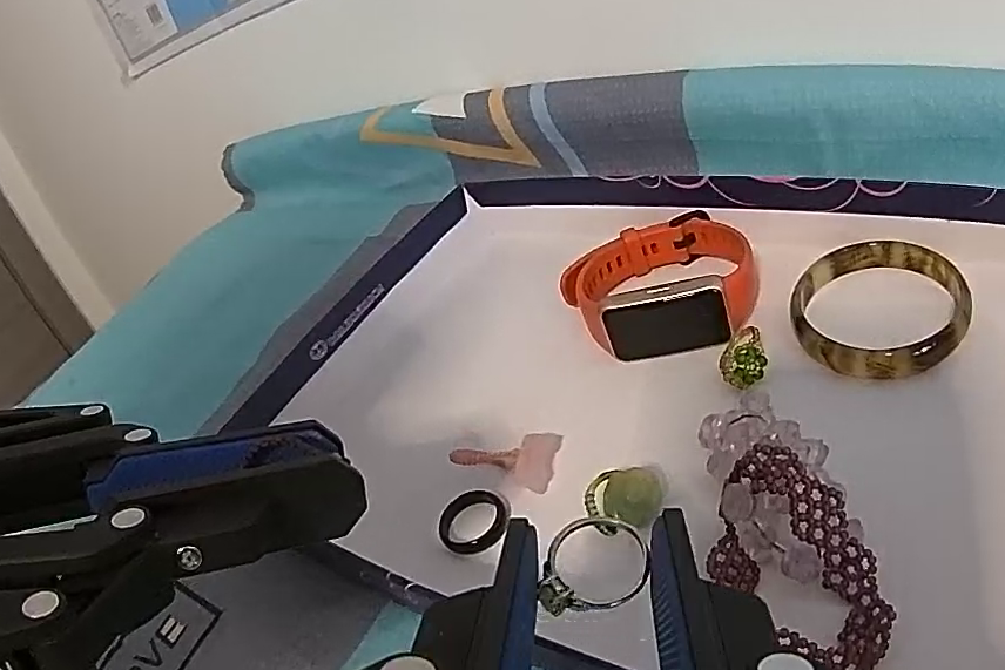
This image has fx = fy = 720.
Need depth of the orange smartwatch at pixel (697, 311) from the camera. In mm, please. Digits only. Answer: 234
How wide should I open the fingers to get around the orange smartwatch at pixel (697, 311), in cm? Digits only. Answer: 6
